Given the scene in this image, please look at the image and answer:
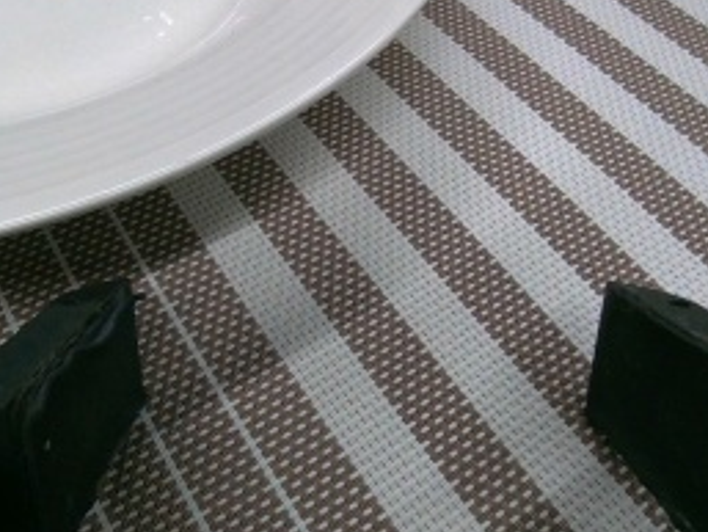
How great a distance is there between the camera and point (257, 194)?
4.80 inches

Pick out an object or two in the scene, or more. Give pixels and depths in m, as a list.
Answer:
- plate (9, 84): 0.127 m

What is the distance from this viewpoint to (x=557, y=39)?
0.151 m

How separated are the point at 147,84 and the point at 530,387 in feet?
0.274

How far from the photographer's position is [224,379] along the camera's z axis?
10.1 centimetres

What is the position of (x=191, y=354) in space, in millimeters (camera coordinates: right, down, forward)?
(-29, 16, 103)

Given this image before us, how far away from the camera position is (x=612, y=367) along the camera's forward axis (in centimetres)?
8.5

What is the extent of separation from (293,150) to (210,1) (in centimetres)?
4.6

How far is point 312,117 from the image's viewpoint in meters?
0.134

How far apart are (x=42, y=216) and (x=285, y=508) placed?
0.056 metres

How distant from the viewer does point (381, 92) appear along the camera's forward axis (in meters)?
0.139

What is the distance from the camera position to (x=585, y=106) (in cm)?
14.0

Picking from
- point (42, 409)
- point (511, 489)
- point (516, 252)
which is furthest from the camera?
point (516, 252)

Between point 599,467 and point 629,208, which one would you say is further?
point 629,208

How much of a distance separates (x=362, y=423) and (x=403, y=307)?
23mm

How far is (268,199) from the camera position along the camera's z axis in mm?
121

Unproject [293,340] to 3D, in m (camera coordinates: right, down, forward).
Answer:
(-0.011, 0.013, 0.106)
